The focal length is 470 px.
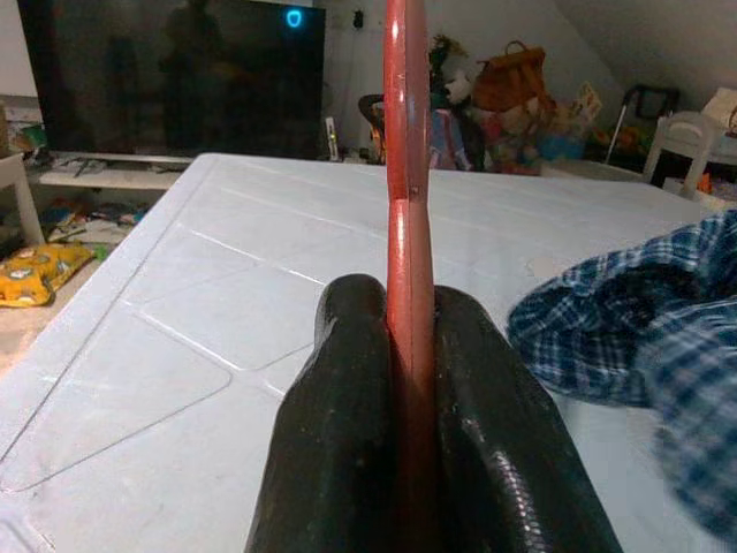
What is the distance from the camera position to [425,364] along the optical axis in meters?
0.071

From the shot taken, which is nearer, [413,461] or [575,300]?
[413,461]

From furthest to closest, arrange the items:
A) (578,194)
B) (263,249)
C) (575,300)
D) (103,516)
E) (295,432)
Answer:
(578,194), (263,249), (575,300), (103,516), (295,432)

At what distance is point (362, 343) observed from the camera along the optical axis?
69 mm

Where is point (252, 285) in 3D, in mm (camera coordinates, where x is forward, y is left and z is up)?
(352, 90, -7)

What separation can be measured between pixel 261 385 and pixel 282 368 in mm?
18

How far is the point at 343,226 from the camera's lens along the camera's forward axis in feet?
1.588

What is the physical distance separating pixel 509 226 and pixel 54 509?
481 mm

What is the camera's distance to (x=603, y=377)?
24.5 cm

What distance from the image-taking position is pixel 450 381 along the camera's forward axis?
2.52 inches

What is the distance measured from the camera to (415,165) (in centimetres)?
9.0

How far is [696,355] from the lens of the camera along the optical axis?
203 millimetres

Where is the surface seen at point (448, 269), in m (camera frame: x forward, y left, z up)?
(0.414, -0.068, 0.006)

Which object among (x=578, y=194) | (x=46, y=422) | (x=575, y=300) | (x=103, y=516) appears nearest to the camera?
(x=103, y=516)

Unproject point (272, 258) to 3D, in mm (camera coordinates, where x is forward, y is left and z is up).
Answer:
(398, 85, 15)

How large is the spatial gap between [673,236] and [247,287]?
0.909ft

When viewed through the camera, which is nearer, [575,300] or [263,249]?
[575,300]

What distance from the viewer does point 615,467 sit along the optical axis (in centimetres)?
22.2

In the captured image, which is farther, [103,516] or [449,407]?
[103,516]

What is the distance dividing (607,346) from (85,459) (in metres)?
0.258

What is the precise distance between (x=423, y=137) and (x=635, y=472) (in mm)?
210

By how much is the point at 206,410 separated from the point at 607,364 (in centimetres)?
20.9

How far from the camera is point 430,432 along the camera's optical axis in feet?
0.224
